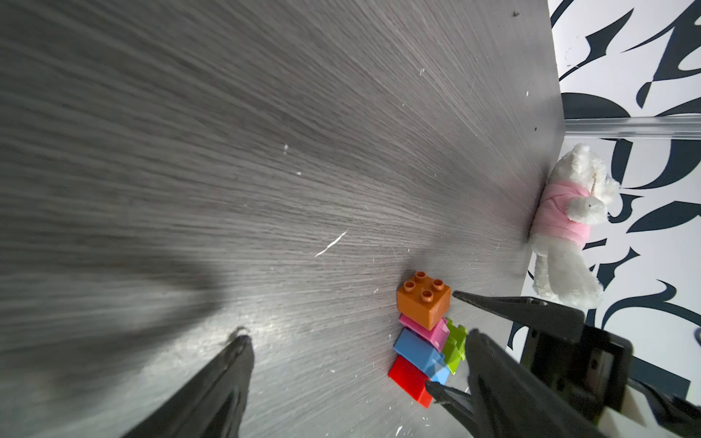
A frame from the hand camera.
fingertip-to-pink brick @ x=436, y=335 distance - 129 mm
forward reach from the jaw tips to the orange plastic brick @ x=422, y=294 - 78 mm
the blue brick @ x=412, y=347 separation from fingertips - 133 mm
required lateral move for the orange plastic brick @ x=422, y=294 - right
